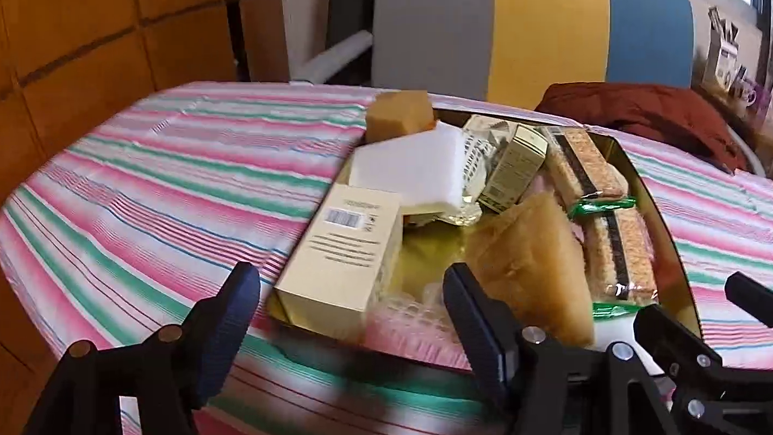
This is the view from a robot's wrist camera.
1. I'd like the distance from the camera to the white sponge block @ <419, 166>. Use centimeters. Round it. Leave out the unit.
24
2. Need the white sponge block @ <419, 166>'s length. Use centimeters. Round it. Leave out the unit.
9
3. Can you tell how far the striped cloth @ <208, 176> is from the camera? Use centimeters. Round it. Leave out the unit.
37
